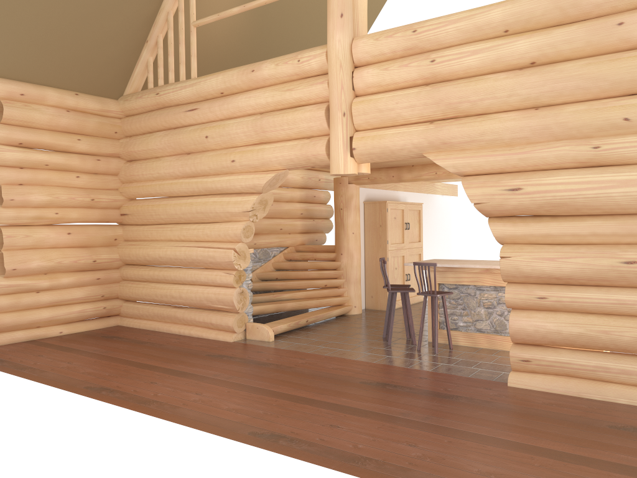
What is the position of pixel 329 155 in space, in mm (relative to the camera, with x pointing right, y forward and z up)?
(156, 7925, 1193)

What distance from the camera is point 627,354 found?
5.84m

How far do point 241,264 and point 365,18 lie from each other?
4.25m

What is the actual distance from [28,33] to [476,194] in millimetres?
7463

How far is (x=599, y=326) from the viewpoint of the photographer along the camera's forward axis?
5843 mm

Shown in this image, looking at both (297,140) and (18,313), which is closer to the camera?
(297,140)

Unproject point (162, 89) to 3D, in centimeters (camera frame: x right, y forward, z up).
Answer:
(-282, 999, 271)

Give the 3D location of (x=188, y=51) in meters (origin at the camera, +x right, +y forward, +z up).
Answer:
(-2.61, 11.12, 3.78)

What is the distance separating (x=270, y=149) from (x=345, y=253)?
151 inches

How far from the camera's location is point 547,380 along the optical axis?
20.2 ft

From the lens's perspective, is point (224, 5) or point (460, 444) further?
point (224, 5)

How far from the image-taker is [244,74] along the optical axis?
8.79 m

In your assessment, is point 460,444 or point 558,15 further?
point 558,15

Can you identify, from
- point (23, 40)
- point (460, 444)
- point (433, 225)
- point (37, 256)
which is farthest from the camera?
point (433, 225)

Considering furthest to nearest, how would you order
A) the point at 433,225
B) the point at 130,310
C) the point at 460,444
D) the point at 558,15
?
the point at 433,225
the point at 130,310
the point at 558,15
the point at 460,444

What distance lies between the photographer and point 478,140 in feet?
21.7

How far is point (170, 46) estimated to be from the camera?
10.1 meters

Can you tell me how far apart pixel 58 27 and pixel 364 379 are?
24.6 feet

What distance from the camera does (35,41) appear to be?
9009 millimetres

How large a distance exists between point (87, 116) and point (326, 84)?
16.3ft

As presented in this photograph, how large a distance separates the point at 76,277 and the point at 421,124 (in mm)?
6832

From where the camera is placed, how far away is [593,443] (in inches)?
184

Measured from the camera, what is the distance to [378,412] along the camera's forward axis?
5.53m
